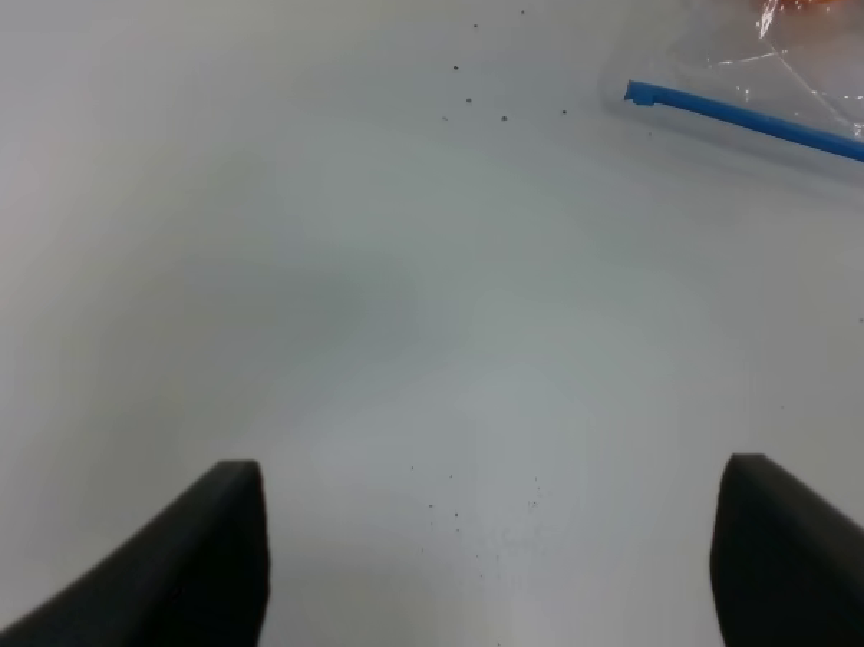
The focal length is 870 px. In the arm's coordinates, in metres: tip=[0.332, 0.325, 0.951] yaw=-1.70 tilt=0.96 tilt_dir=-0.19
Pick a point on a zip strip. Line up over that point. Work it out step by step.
Zip strip: at (761, 122)
Going straight down, the gripper lands: below the image
Error right in the image ≈ 0.173 m
Error up in the image ≈ 0.288 m
Image right, in the arm's axes = (cos(yaw), sin(yaw)) = (cos(-1.70), sin(-1.70)) = (-0.129, -0.992)
Image up, in the arm's axes = (-sin(yaw), cos(yaw)) = (0.992, -0.129)
Move = error right × image right + error up × image up = 0.173 × (-0.129, -0.992) + 0.288 × (0.992, -0.129) = (0.263, -0.209) m
Target = tip + move = (0.332, 0.325) + (0.263, -0.209) = (0.595, 0.116) m
Length of the move = √(0.263² + (-0.209)²) = 0.336 m
Already lined up (within 0.02 m)? 0.336 ≥ 0.02, so no
